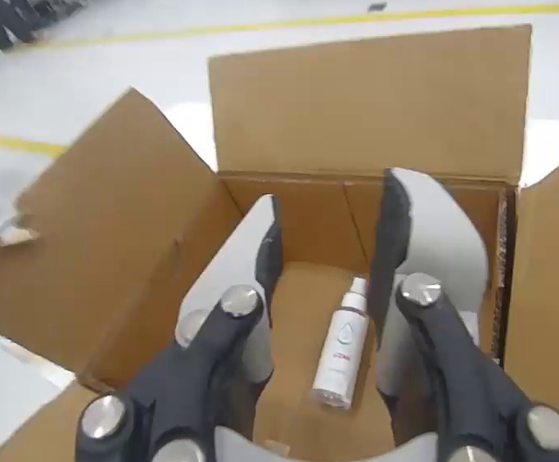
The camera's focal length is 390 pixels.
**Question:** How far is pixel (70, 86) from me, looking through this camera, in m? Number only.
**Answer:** 2.821

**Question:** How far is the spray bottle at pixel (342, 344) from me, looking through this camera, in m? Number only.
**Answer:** 0.389

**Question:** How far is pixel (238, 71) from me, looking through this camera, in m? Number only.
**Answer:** 0.399

